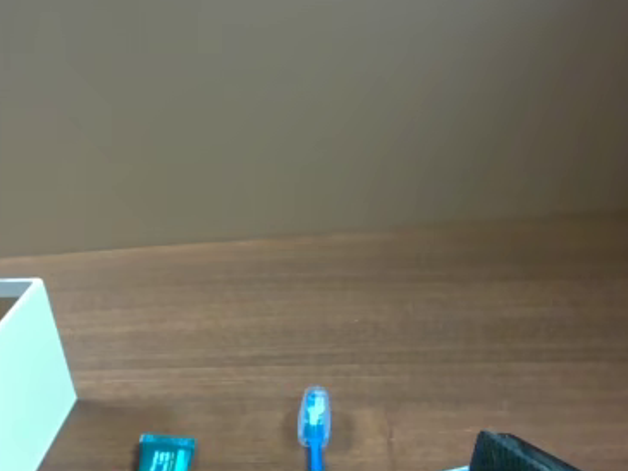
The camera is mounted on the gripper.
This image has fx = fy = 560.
Which is closer to where the photo was taken from, the spot at pixel (95, 275) or the spot at pixel (405, 435)? Reply in plain English. The nearer one is the spot at pixel (405, 435).
Estimate depth: the spot at pixel (12, 117). Give it in cm. Reply in plain English. 54.2 cm, roughly.
Checking: how far is the spot at pixel (461, 415) from my camera right now, in cm? Reply in plain English. Estimated at 36.8 cm.
does the spot at pixel (252, 81) sit further than 100 cm away from the lens
Return a boolean. false
Along the viewing direction, how far away is the spot at pixel (480, 91), in cm? Reply in plain English. It's 57.9 cm away.
What distance separates the spot at pixel (456, 40) from the camera, in cm? Reply in plain English. The spot at pixel (456, 40) sits about 55.5 cm away.
